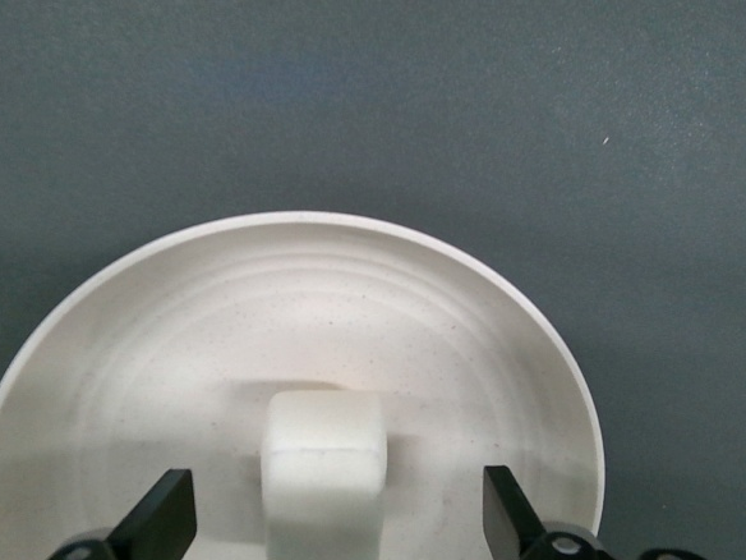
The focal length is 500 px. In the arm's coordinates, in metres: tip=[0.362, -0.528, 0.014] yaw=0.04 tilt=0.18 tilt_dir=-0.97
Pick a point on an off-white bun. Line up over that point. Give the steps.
Off-white bun: at (323, 448)
Where the gripper would land: (340, 499)
Error right in the image ≈ -0.004 m
Error up in the image ≈ 0.028 m
Image right, in the arm's axes = (cos(yaw), sin(yaw)) = (cos(0.04), sin(0.04)) = (0.999, 0.040)
Image up, in the arm's axes = (-sin(yaw), cos(yaw)) = (-0.040, 0.999)
Move = error right × image right + error up × image up = -0.004 × (0.999, 0.040) + 0.028 × (-0.040, 0.999) = (-0.005, 0.028) m
Goal = tip + move = (0.362, -0.528) + (-0.005, 0.028) = (0.357, -0.500) m
Distance to move = √((-0.005)² + 0.028²) = 0.028 m
Lined up to begin with (within 0.02 m)? 0.028 ≥ 0.02, so no
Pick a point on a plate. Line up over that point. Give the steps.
Plate: at (470, 333)
Where the gripper would land: (340, 499)
Error right in the image ≈ 0.047 m
Error up in the image ≈ 0.052 m
Image right, in the arm's axes = (cos(yaw), sin(yaw)) = (cos(0.04), sin(0.04)) = (0.999, 0.040)
Image up, in the arm's axes = (-sin(yaw), cos(yaw)) = (-0.040, 0.999)
Move = error right × image right + error up × image up = 0.047 × (0.999, 0.040) + 0.052 × (-0.040, 0.999) = (0.045, 0.054) m
Goal = tip + move = (0.362, -0.528) + (0.045, 0.054) = (0.407, -0.474) m
Distance to move = √(0.045² + 0.054²) = 0.070 m
Lined up to begin with (within 0.02 m)? 0.070 ≥ 0.02, so no
